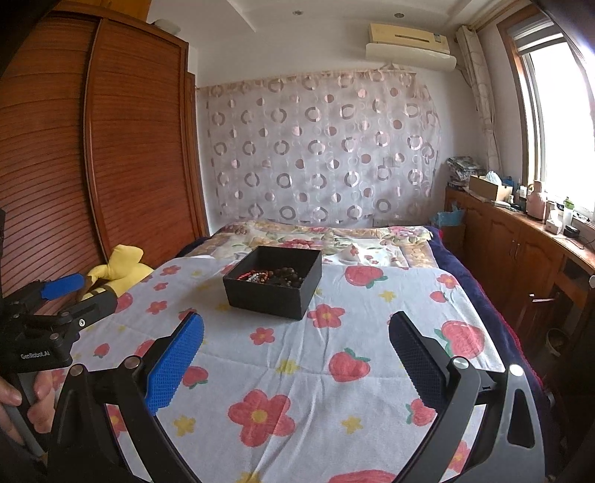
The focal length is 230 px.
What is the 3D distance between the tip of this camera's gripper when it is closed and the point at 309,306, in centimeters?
23.0

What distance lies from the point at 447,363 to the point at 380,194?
2158 millimetres

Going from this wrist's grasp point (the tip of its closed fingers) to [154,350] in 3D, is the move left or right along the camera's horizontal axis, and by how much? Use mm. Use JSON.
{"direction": "left", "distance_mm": 56}

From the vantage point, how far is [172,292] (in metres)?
0.41

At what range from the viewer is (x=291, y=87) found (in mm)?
1741

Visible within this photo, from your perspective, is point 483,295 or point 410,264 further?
point 410,264

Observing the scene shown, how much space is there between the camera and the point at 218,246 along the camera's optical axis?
120.9 centimetres

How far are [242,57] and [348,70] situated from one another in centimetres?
107.9

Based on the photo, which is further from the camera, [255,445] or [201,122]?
[201,122]

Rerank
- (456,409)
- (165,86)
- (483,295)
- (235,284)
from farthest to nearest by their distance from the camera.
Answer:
1. (165,86)
2. (483,295)
3. (235,284)
4. (456,409)

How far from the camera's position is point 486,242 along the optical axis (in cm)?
121.4

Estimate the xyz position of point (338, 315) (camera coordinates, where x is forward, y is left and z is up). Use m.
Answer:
(0.328, -0.062, -0.096)

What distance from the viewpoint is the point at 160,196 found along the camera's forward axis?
104.8 cm

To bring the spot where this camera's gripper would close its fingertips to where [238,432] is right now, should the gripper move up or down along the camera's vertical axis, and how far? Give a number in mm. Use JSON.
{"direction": "down", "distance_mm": 139}

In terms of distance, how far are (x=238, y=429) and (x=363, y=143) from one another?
2141 millimetres

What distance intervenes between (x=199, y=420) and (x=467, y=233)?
6.580ft

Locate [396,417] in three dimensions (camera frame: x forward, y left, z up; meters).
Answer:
(0.165, -0.098, -0.164)

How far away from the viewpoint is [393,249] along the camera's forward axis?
3.758 feet

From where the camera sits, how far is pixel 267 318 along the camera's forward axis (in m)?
0.33

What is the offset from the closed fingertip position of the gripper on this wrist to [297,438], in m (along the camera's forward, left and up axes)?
(0.030, 0.000, -0.137)

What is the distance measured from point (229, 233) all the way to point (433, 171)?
1.86 m

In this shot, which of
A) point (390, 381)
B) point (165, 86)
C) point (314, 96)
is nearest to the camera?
point (390, 381)

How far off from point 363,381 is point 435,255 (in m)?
1.05

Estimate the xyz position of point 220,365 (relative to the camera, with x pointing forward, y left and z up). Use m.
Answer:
(0.247, 0.094, -0.142)

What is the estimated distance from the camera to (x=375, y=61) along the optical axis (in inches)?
58.65

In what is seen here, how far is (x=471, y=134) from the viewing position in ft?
5.07

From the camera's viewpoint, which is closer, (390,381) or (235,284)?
(390,381)
